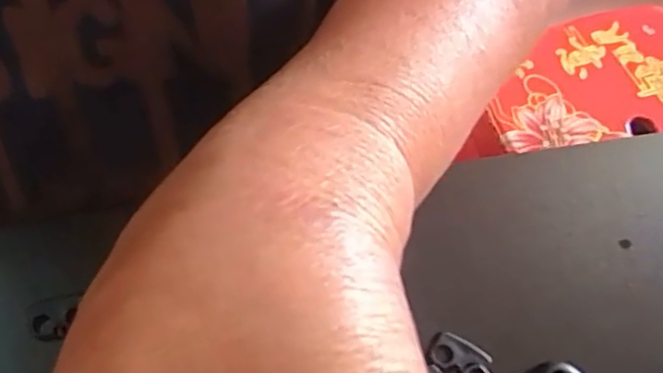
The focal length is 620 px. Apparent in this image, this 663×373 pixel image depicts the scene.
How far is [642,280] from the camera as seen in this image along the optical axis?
0.733 feet

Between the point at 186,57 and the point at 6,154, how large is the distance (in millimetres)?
69

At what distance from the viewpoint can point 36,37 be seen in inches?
6.73

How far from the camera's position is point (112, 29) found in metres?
0.172

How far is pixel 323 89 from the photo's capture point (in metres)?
0.130

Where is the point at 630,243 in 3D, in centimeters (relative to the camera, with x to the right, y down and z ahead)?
(9.6, 2.0, 22.7)

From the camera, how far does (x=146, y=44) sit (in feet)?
0.574

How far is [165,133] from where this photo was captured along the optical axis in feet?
0.640

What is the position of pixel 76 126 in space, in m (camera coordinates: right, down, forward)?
(-0.082, -0.019, 0.188)

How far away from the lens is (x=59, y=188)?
197 mm

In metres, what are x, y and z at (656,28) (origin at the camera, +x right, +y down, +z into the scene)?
(0.303, -0.150, 0.681)

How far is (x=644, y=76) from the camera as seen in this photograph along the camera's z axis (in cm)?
64.8

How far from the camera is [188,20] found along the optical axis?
0.168 metres
